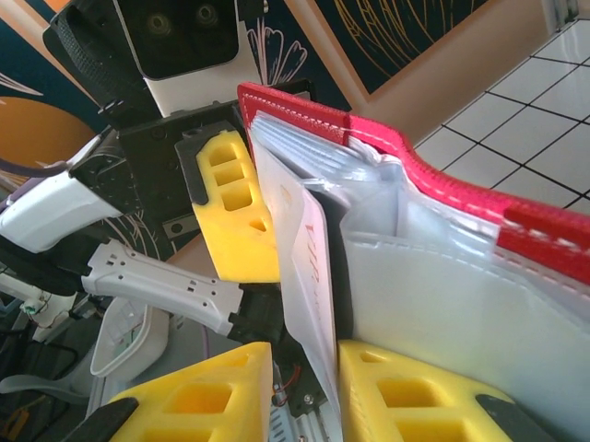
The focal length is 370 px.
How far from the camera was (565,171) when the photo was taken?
49.2 centimetres

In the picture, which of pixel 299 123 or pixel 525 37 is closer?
pixel 299 123

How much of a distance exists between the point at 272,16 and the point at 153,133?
1.788 ft

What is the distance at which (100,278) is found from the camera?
17.57 inches

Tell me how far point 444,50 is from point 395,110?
144 mm

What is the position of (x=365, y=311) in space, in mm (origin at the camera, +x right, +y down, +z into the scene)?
(16, 19, 81)

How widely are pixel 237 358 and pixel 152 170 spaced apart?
0.115 meters

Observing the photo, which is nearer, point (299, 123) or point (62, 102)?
point (299, 123)

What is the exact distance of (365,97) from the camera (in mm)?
719

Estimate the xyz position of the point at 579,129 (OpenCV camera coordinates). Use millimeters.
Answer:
(410, -138, 520)

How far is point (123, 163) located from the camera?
266 millimetres

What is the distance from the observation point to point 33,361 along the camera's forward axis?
9.298ft

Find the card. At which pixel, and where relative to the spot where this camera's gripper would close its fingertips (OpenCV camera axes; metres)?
[309, 267], offset (0.001, -0.024, -0.004)

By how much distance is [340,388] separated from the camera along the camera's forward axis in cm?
8.4

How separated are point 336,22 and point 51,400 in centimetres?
325.9

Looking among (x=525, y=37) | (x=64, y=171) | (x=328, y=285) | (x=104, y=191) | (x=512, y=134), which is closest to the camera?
(x=328, y=285)

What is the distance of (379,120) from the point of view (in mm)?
750

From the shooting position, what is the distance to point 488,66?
0.745m
